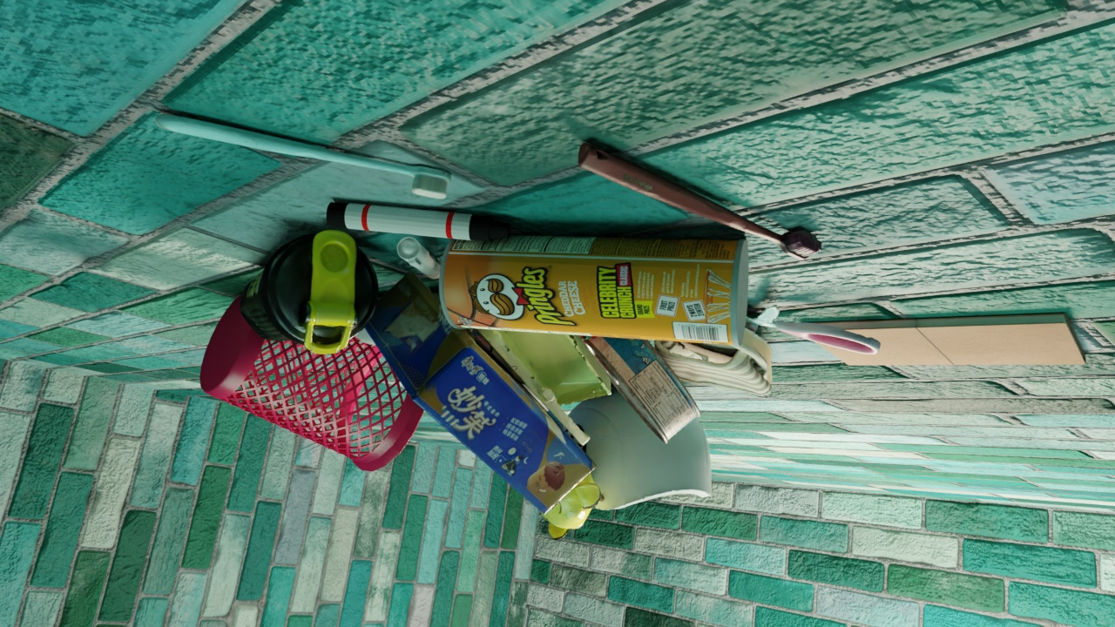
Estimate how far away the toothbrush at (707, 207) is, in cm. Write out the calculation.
Opposite edges: (578, 151), (819, 250)
True size across the view ≈ 15.9 cm
Apparent size = √((819 − 578)² + (250 − 151)²) = 261 px
Focal length ≈ 800 px
Depth = focal length × true size / apparent size = 800 × 15.9 / 261 = 48.7 cm
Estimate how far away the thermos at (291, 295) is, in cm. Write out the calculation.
Opposite edges: (240, 296), (377, 295)
True size across the view ≈ 12.6 cm
Apparent size = √((377 − 240)² + (296 − 295)²) = 137 px
Depth = focal length × true size / apparent size = 800 × 12.6 / 137 = 73.6 cm
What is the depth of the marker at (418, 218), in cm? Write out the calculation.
Opposite edges: (326, 213), (509, 229)
True size across the view ≈ 13.5 cm
Apparent size = √((509 − 326)² + (229 − 213)²) = 184 px
Depth = focal length × true size / apparent size = 800 × 13.5 / 184 = 58.7 cm
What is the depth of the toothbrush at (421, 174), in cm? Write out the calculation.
Opposite edges: (157, 115), (448, 188)
True size across the view ≈ 18.7 cm
Apparent size = √((448 − 157)² + (188 − 115)²) = 300 px
Depth = focal length × true size / apparent size = 800 × 18.7 / 300 = 49.9 cm
